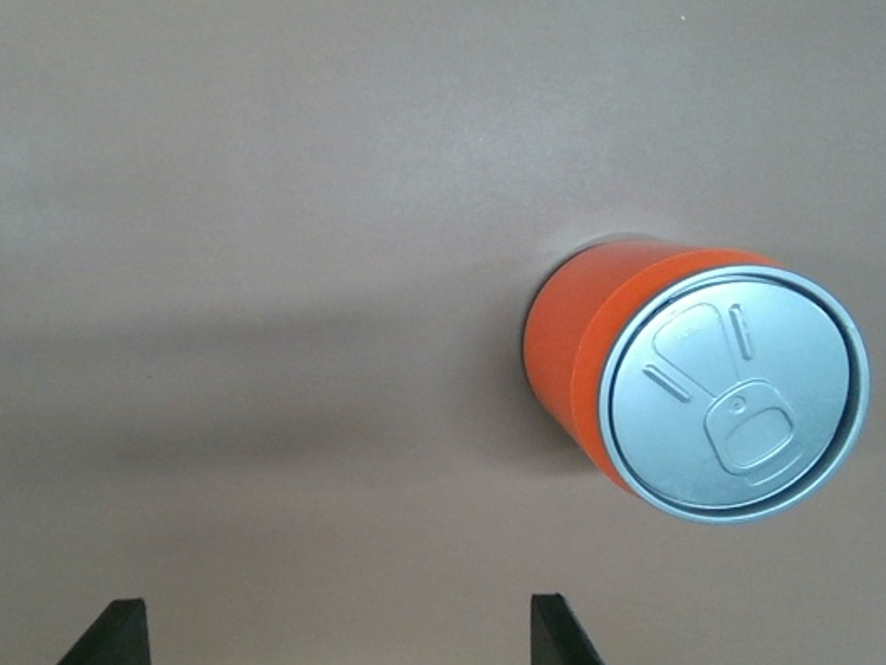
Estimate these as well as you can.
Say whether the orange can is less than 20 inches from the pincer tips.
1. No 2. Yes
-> 2.
